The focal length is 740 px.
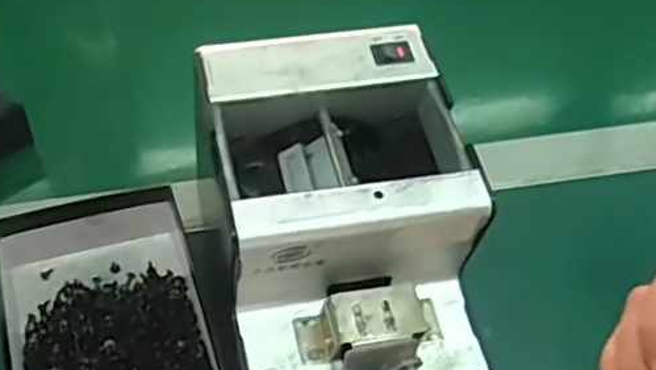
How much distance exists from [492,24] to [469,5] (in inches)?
2.26

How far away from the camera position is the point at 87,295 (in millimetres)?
450

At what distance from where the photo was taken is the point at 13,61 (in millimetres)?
853

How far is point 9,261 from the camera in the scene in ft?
1.500

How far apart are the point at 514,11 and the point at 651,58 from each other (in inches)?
10.23

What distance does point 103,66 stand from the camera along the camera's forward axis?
857 millimetres

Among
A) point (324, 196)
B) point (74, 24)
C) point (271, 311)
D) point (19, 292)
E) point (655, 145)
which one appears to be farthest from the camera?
point (74, 24)

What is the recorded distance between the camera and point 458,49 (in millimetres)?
1577

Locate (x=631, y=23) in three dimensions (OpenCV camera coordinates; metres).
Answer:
(0.540, -0.288, 1.418)

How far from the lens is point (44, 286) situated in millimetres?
453

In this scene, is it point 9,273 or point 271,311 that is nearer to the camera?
point 271,311

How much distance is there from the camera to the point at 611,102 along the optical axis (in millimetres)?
1560

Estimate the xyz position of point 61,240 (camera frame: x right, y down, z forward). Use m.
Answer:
(-0.177, 0.036, 0.471)

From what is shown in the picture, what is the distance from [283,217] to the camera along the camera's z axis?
33.3cm

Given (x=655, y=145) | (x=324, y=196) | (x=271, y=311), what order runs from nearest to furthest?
(x=324, y=196)
(x=271, y=311)
(x=655, y=145)

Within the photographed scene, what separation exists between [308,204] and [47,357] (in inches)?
7.83

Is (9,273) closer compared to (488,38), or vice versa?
(9,273)

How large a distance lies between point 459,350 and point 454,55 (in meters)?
1.268

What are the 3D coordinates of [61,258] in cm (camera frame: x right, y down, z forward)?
(-17.6, 4.8, 46.8)

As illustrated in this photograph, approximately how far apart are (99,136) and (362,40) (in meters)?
0.574

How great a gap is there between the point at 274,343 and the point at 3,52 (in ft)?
2.103

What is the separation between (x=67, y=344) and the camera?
42.5 cm

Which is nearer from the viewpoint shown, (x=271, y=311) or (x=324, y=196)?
(x=324, y=196)
